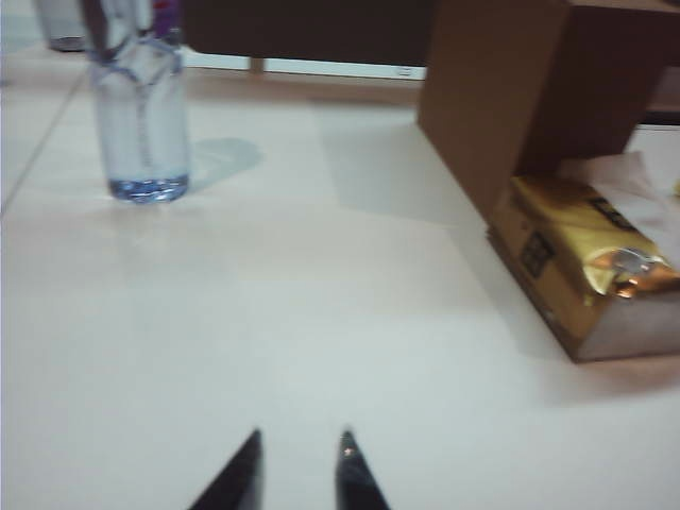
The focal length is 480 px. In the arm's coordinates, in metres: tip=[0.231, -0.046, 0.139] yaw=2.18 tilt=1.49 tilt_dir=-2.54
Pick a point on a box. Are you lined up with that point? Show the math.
Box: at (509, 97)
Going straight down, the gripper lands: below the picture
Offset right in the picture ~ 0.130 m
Offset up in the picture ~ 0.324 m
Picture right, in the arm's axes = (cos(yaw), sin(yaw)) = (cos(2.18), sin(2.18)) = (-0.572, 0.820)
Picture up, in the arm's axes = (-sin(yaw), cos(yaw)) = (-0.820, -0.572)
Move = offset right * picture right + offset up * picture up = 0.130 * (-0.572, 0.820) + 0.324 * (-0.820, -0.572) = (-0.340, -0.079) m
New position = tip + move = (0.231, -0.046) + (-0.340, -0.079) = (-0.109, -0.125) m
Distance to move = sqrt((-0.340)**2 + (-0.079)**2) = 0.349 m
Lined up (within 0.02 m)? 0.349 >= 0.02, so no
